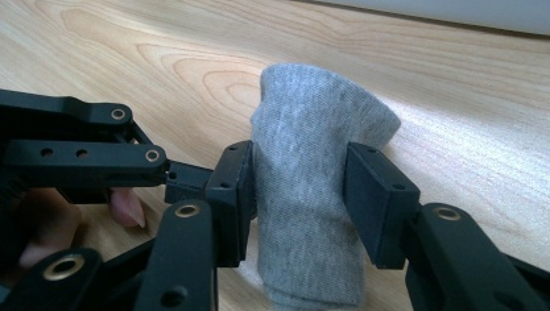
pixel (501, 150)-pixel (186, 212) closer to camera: Pixel (186, 212).
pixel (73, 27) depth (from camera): 256 mm.
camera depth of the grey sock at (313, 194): 82 mm.
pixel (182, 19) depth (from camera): 208 mm.
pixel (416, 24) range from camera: 144 mm.
